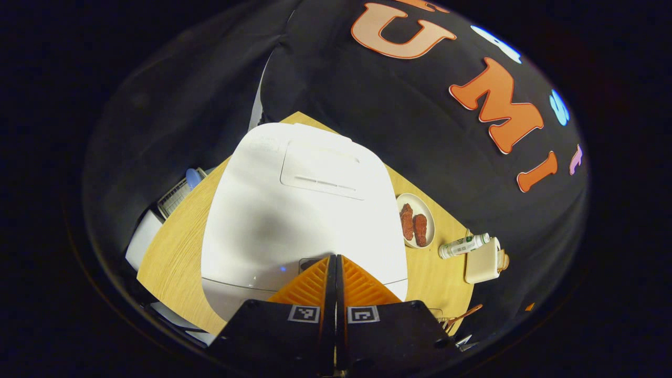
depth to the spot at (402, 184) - 0.591 m
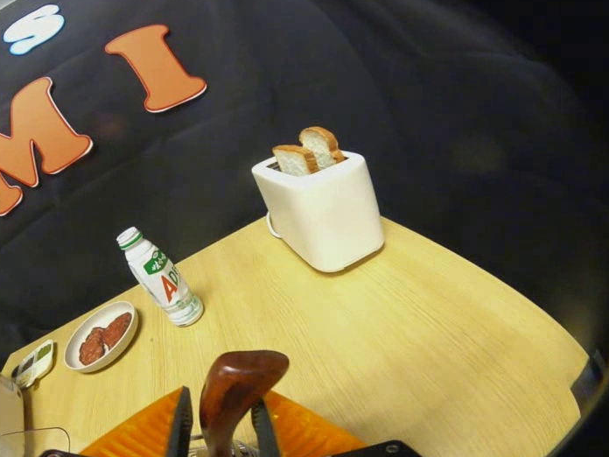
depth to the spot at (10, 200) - 0.406 m
